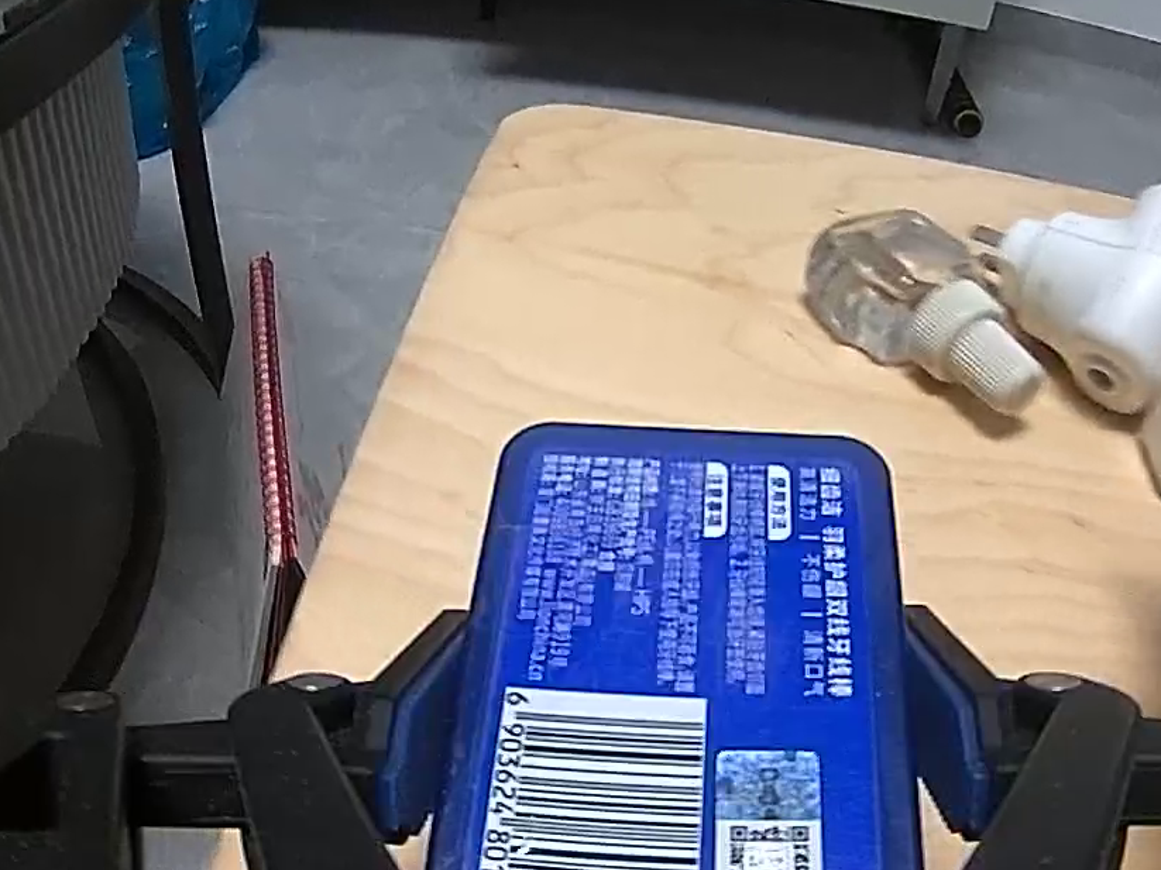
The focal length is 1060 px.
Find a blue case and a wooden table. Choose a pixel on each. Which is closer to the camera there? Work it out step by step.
Blue case: pixel (679, 629), depth ≈ 12.3 cm
Wooden table: pixel (636, 277), depth ≈ 30.7 cm
Compare the depths: 12.3 < 30.7
Answer: blue case
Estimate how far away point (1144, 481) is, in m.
0.27
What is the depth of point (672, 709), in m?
0.12
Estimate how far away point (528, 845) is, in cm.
10.4
